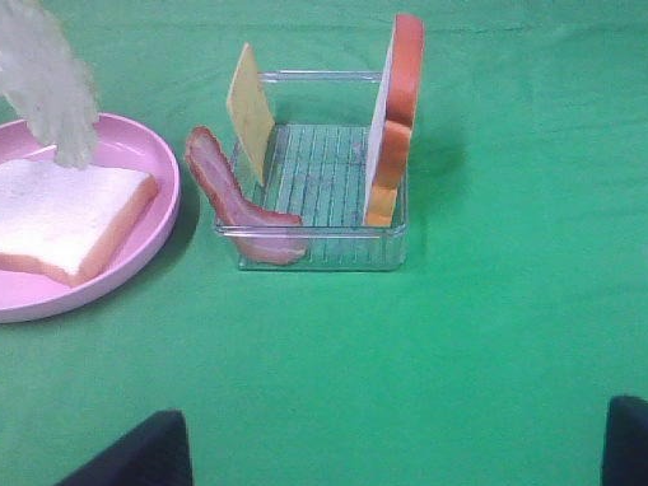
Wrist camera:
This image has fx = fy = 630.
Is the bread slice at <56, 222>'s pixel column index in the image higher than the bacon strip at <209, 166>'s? no
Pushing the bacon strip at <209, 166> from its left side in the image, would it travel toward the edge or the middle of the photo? the middle
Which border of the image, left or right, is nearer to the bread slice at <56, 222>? left
